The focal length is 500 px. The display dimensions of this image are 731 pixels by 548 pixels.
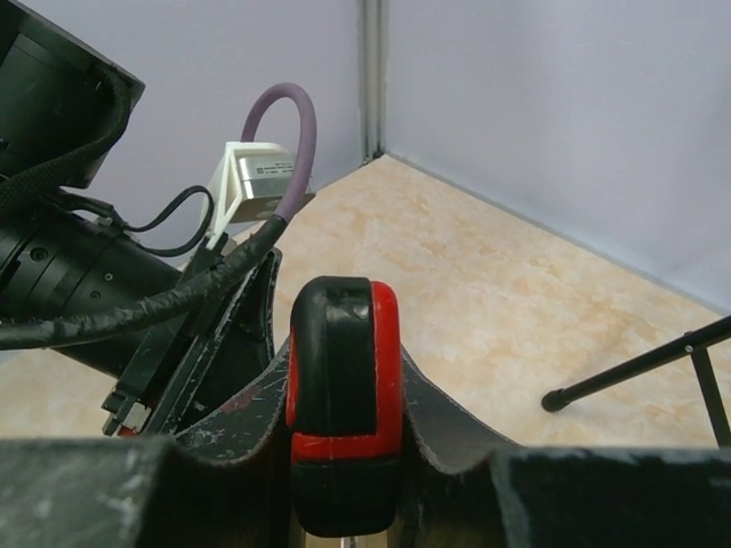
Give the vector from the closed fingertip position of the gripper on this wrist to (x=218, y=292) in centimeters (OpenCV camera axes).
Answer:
(-4.6, -1.5, 2.1)

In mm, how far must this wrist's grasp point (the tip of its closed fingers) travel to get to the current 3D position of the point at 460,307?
430

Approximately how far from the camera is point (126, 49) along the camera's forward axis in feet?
1.695

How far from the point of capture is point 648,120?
1.767ft

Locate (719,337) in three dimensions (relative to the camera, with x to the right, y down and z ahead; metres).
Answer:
(0.229, 0.041, 0.316)

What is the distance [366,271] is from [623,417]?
1.038 feet

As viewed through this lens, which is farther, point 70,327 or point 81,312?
point 81,312

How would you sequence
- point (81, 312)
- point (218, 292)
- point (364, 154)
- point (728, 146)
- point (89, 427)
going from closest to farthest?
point (218, 292)
point (81, 312)
point (89, 427)
point (728, 146)
point (364, 154)

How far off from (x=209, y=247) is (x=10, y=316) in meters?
0.081

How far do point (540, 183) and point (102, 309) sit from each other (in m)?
0.603

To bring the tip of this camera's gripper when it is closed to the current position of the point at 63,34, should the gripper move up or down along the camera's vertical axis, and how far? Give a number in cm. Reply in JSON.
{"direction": "up", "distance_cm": 10.9}

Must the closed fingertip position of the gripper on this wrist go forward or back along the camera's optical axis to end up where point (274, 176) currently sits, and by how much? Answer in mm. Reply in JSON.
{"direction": "forward", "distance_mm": 91}

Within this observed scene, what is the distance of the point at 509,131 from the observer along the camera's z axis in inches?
26.19

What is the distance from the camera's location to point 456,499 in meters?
0.048

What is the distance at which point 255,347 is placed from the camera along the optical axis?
217mm

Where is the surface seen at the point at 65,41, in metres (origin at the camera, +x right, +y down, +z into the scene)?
(-0.108, -0.084, 0.177)

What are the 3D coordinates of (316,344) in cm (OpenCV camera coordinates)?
(-0.8, 1.2, 8.4)

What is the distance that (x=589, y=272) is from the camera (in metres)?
0.604

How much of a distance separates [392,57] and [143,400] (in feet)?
2.232

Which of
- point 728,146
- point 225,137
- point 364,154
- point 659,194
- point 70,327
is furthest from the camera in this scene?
point 364,154

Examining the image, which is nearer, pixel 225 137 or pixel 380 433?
pixel 380 433

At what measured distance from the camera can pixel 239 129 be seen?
0.663 meters

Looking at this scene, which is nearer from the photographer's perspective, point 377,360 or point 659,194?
point 377,360

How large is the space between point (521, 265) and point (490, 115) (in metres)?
0.215

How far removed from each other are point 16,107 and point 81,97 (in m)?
0.022

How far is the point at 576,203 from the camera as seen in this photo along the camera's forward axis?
64.8 centimetres

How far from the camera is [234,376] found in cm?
21.1
